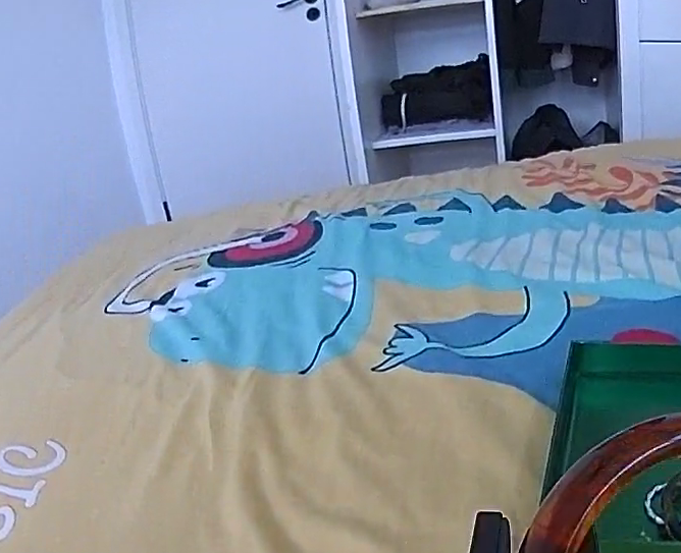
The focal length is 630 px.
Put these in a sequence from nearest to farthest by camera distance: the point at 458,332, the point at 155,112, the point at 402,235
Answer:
the point at 458,332
the point at 402,235
the point at 155,112

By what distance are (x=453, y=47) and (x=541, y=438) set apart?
5.954 ft

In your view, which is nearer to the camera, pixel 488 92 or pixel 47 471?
pixel 47 471

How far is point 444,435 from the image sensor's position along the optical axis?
47.0 centimetres

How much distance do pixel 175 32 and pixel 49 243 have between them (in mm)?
917

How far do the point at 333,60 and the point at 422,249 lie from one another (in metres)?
1.55

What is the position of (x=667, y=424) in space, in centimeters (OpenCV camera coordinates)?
(6.0, 2.7, 10.2)

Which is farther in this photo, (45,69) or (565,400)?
(45,69)

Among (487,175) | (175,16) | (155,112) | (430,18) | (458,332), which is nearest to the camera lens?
(458,332)

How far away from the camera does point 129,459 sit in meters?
0.54

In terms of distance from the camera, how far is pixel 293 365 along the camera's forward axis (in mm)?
621

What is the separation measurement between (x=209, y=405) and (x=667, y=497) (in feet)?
1.34

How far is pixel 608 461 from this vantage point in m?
0.10

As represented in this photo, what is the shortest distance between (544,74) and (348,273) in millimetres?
1180

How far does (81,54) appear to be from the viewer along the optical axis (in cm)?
226.2

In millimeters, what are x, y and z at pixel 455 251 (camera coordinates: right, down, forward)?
(147, -33, 802)

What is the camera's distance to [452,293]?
0.69m

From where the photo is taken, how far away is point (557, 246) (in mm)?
749

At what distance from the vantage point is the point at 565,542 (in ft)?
0.30

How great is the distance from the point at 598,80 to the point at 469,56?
475 millimetres

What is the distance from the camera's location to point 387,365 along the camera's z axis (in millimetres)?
582

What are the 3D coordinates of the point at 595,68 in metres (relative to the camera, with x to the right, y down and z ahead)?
(0.698, -0.627, 1.653)

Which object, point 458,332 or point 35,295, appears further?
point 35,295
